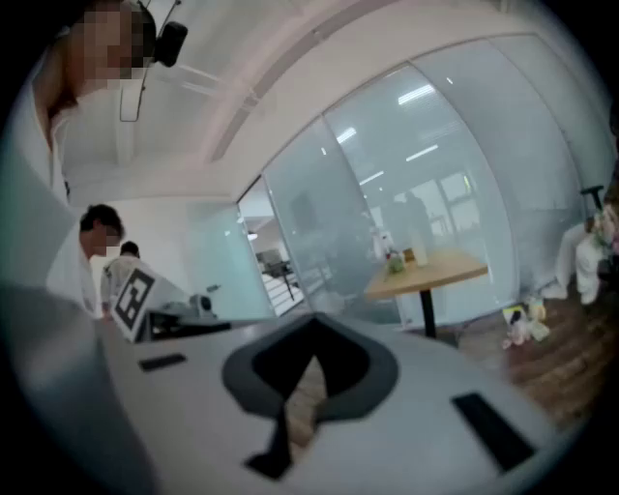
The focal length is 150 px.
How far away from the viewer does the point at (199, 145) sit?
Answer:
1.94 meters.
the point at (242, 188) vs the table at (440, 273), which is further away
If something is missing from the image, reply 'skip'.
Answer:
The point at (242, 188).
